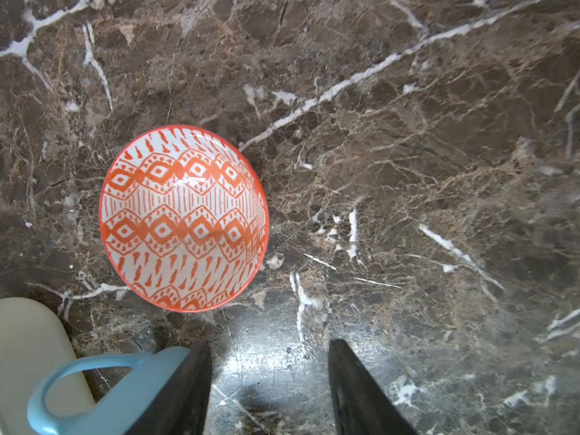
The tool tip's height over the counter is 123 mm.
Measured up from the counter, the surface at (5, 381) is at 68 mm.
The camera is 210 mm above the counter.
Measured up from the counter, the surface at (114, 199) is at 48 mm.
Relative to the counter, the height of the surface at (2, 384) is 70 mm.
